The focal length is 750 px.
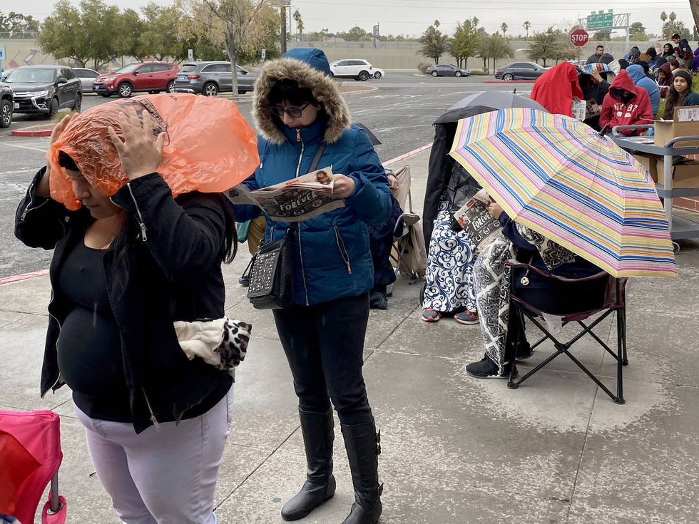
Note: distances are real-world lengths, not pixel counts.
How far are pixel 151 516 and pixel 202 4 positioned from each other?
3780cm

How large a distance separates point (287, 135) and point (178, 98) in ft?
2.91

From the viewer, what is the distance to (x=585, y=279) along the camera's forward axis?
407cm

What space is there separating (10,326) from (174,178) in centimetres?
415

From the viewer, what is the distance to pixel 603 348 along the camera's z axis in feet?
16.1

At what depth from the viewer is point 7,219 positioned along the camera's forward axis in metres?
9.67

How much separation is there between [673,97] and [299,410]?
31.8ft

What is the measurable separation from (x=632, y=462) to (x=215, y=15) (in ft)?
118

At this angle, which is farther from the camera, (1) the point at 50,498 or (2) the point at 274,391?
(2) the point at 274,391

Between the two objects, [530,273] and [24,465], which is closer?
[24,465]

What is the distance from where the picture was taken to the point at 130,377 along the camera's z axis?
202cm

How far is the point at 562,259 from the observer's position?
415cm

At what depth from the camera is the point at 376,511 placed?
3.08 metres

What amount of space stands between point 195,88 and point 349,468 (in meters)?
32.4

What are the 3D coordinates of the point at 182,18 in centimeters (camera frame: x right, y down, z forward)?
(-862, -1262, 3869)

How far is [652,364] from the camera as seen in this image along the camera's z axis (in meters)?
4.66

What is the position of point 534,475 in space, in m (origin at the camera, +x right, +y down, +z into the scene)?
(0.86, 0.99, 3.44)

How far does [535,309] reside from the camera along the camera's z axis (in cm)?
423

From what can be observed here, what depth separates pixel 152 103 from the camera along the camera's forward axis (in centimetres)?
211

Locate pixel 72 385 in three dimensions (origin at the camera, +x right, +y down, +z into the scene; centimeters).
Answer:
(-80, 35, 215)

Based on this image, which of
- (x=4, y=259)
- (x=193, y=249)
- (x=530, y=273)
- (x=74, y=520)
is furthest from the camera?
(x=4, y=259)

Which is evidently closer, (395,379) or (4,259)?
(395,379)

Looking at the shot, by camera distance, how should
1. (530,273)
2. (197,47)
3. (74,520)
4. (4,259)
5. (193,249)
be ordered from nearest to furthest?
(193,249) < (74,520) < (530,273) < (4,259) < (197,47)
